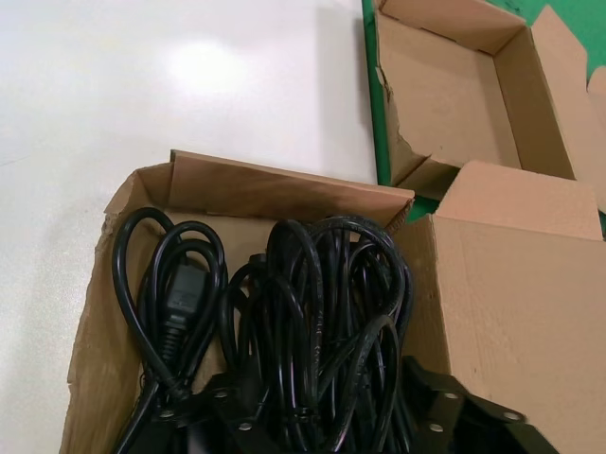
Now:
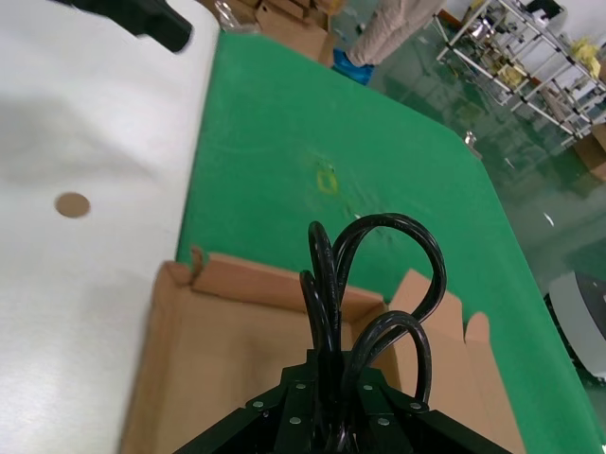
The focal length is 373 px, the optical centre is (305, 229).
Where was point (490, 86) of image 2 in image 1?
out of view
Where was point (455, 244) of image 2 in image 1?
[579, 23]
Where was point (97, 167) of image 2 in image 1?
out of view
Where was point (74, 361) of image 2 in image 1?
[321, 44]
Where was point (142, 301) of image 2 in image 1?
[349, 20]
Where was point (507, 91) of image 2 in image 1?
out of view
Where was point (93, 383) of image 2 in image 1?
[335, 57]
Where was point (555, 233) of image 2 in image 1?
out of view
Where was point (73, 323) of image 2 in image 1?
[314, 25]
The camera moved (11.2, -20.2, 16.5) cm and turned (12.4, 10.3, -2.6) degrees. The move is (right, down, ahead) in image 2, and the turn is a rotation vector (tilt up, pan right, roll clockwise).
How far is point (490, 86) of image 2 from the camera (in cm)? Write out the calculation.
Match in image 1: out of view, so can't triangulate
Depth: about 417.1 cm
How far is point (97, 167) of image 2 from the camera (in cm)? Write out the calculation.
Match in image 1: out of view, so can't triangulate
Depth: about 34.8 cm
